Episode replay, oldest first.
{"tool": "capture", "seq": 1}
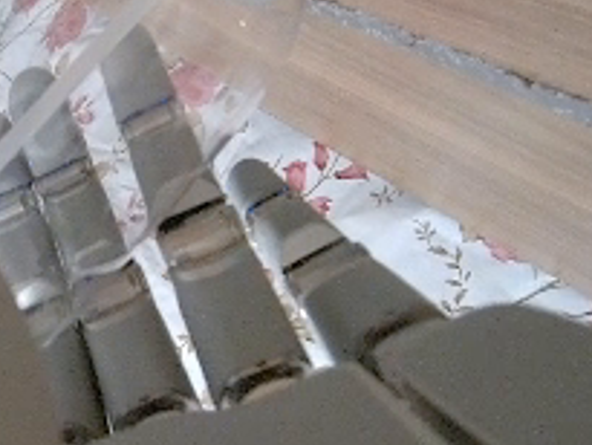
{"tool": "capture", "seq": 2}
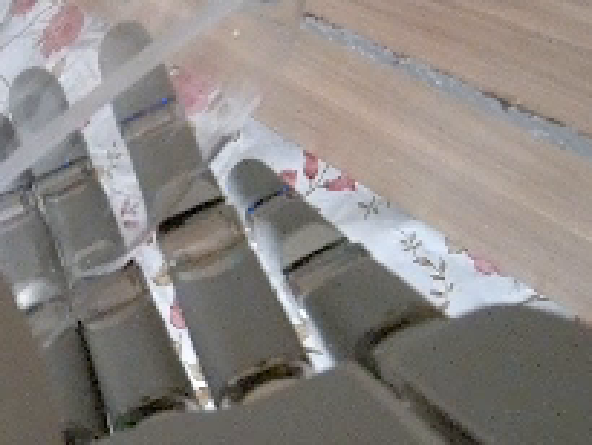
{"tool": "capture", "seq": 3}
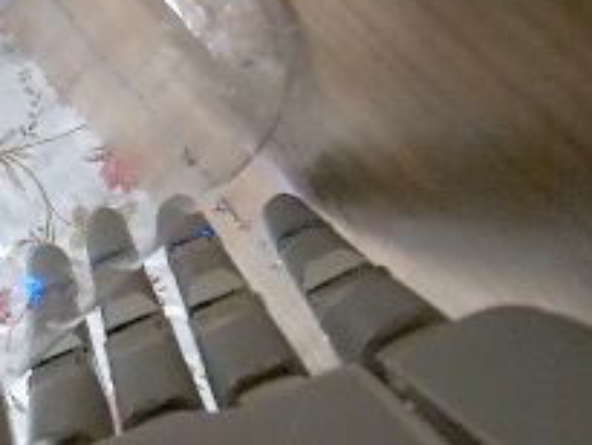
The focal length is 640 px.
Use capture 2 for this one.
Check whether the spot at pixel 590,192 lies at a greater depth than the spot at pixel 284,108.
no
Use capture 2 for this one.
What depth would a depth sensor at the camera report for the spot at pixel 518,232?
roughly 41.2 cm
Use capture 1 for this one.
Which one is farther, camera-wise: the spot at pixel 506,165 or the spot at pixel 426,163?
the spot at pixel 426,163
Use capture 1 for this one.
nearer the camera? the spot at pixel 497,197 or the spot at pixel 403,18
the spot at pixel 403,18
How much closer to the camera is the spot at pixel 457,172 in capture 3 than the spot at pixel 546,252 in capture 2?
27.9 cm
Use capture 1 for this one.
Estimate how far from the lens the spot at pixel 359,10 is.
roughly 29.4 cm
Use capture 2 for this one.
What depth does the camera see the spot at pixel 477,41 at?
roughly 24.3 cm
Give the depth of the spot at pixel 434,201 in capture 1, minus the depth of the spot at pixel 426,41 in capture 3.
41.1 cm
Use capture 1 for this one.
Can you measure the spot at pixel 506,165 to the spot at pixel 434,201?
roughly 15.9 cm
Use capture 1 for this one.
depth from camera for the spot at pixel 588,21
roughly 21.7 cm
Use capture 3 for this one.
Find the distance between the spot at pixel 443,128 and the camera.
roughly 12.6 cm
